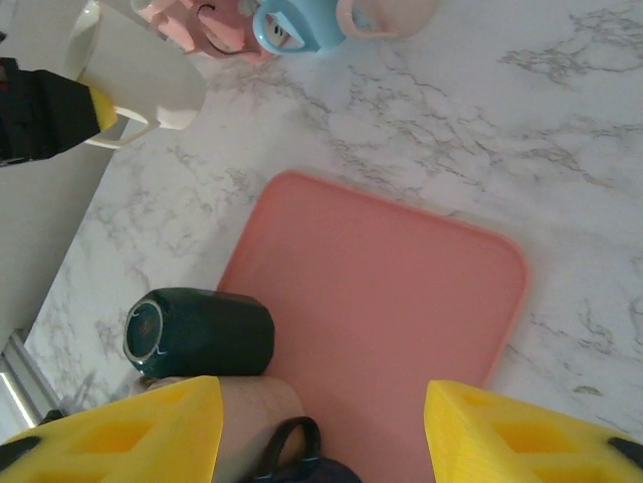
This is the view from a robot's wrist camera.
Question: The pink tray at (389, 297) stays where it is. Does the mug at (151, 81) need to be moved left or right to reach it?
Answer: right

Question: What's the vertical direction in the image for the gripper to retreat from the mug?
Answer: down

Question: Is a 700 mm forward movement of the gripper going to undershoot the mug with the fingertips?
Answer: no

Question: The mug doesn't move. Which direction in the frame, up or down, does the pink tray at (389, 297) have to travel to reach it?
Answer: up

